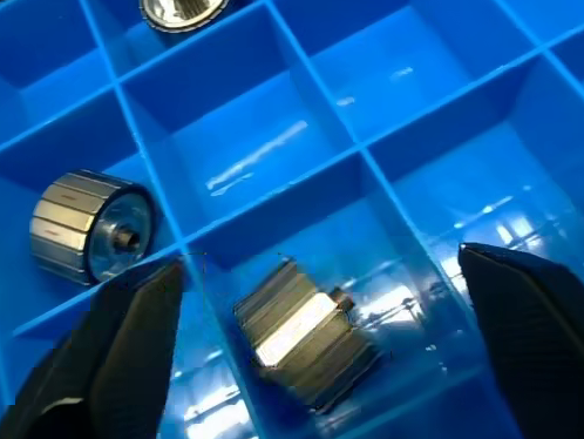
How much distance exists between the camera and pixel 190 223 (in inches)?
5.21

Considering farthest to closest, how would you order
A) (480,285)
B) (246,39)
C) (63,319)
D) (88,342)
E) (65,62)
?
(65,62) > (246,39) > (63,319) > (480,285) > (88,342)

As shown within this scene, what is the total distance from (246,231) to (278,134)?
0.044 m

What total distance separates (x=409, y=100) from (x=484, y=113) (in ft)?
0.094

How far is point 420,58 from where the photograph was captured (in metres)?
0.158

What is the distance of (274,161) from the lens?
0.155 metres

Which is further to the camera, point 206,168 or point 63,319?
point 206,168

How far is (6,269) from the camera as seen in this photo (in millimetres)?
126

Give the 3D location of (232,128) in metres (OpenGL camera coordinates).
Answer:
(-0.021, 0.032, -0.162)

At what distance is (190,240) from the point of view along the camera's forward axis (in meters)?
0.120

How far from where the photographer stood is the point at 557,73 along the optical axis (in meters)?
0.114

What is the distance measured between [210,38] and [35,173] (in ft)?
0.238

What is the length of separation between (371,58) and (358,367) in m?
0.104

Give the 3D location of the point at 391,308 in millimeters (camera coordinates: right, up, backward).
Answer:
(28, -25, -135)

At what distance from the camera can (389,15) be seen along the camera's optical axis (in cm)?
16.4

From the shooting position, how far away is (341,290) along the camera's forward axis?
0.127 m

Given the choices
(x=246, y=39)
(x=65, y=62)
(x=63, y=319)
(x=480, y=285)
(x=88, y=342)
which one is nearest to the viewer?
(x=88, y=342)

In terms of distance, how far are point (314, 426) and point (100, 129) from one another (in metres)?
0.111

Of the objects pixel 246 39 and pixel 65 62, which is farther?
pixel 65 62

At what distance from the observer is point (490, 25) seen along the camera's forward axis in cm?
12.9

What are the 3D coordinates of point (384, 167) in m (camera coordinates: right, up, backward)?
(0.026, 0.015, -0.133)

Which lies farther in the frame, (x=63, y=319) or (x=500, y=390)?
(x=63, y=319)

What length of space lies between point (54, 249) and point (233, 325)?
5.4 cm
